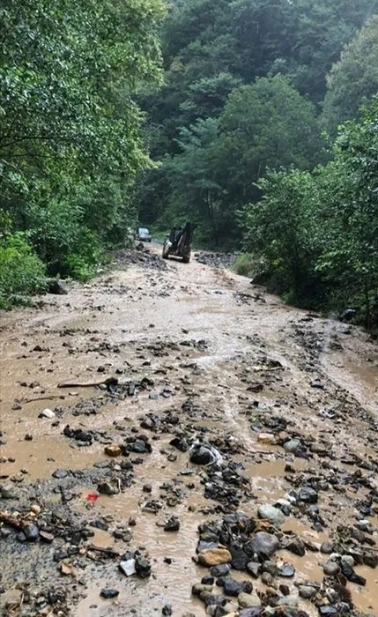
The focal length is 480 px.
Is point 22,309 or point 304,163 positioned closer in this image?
point 22,309

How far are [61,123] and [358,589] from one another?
6483 mm

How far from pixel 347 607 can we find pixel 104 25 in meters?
12.2

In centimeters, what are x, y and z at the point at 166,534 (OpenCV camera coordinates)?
(-15, 146, 312)

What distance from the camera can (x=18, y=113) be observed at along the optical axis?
6.43 meters

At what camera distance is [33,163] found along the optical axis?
852 centimetres

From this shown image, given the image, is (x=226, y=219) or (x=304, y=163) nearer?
(x=304, y=163)

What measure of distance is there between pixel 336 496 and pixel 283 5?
57338 mm

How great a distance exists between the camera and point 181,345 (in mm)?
8086

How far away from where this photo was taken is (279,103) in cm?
3638

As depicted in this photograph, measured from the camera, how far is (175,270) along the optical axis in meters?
21.5

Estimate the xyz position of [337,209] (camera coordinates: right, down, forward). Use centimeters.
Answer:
(335, -224, 1097)

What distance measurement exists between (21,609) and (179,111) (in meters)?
54.5

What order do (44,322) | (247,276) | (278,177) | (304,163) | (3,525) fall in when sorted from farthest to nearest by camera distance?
(304,163), (247,276), (278,177), (44,322), (3,525)

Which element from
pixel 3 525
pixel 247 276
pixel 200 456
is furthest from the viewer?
pixel 247 276

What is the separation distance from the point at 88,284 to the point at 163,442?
1117 cm

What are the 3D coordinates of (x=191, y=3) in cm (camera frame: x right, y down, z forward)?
(30, -3460, 5509)

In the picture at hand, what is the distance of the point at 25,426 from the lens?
15.1 feet

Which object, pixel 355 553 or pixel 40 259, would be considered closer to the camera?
pixel 355 553

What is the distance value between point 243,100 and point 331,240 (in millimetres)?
29749

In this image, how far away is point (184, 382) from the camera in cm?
624

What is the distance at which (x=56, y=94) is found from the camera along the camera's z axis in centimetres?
667

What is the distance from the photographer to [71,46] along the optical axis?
8.27 m
